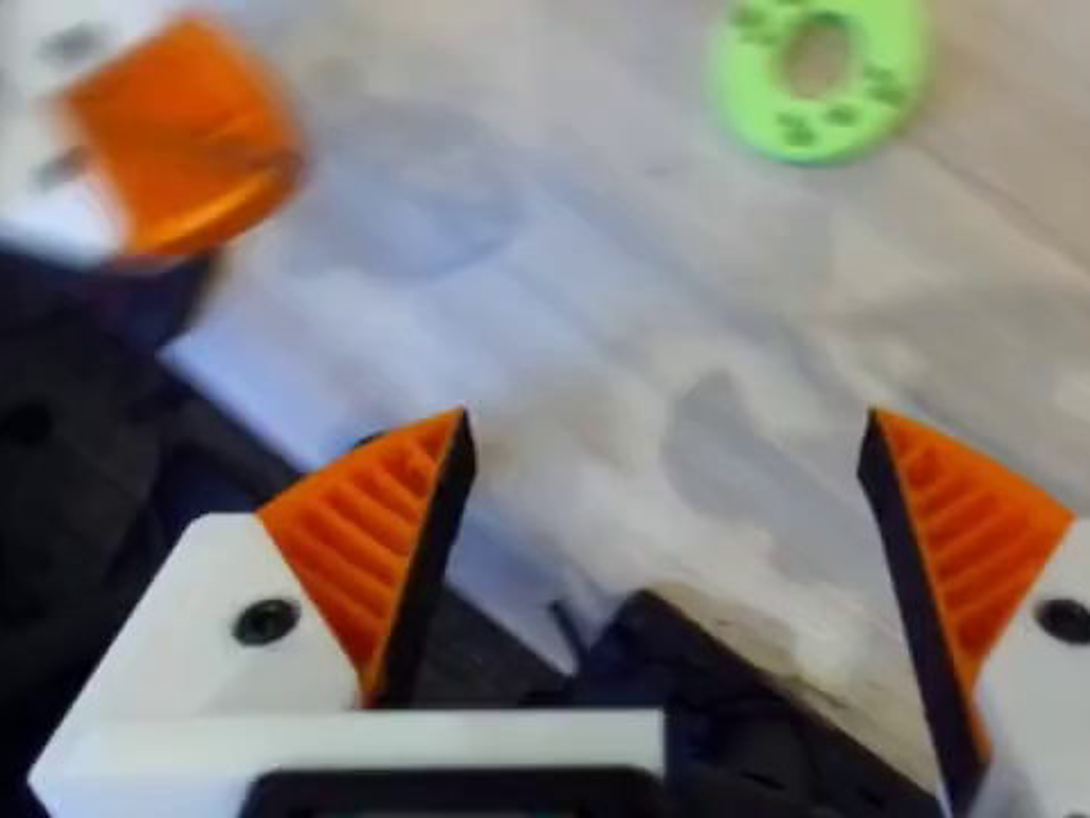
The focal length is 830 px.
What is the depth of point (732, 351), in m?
0.40
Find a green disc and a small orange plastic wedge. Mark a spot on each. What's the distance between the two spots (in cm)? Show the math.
Green disc: pixel (818, 128), depth: about 36.1 cm
Small orange plastic wedge: pixel (178, 114), depth: about 26.1 cm
Gap in the image plane: about 22.3 cm
Depth gap = 36.1 - 26.1 = 10.0 cm
Distance = sqrt(gap in the image plane^2 + depth gap^2) = sqrt(22.3^2 + 10.0^2) = 24.4 cm
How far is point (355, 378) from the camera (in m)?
0.46
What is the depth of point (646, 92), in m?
0.40
